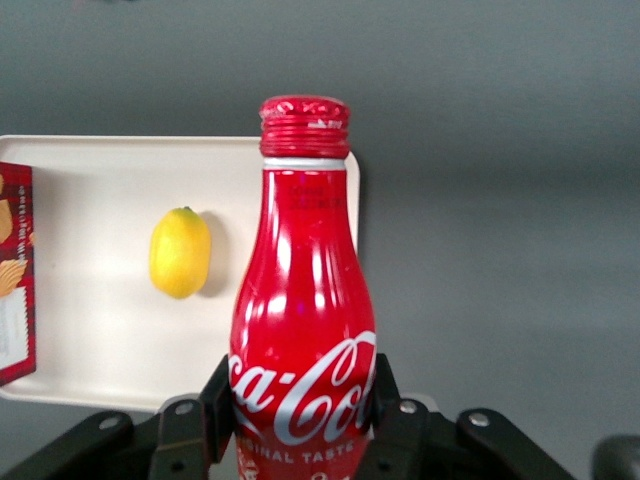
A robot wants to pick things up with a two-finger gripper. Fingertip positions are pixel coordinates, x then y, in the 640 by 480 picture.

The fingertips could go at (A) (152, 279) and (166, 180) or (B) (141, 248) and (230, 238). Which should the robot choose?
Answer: B

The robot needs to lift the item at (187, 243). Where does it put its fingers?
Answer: [[177, 301], [190, 201]]

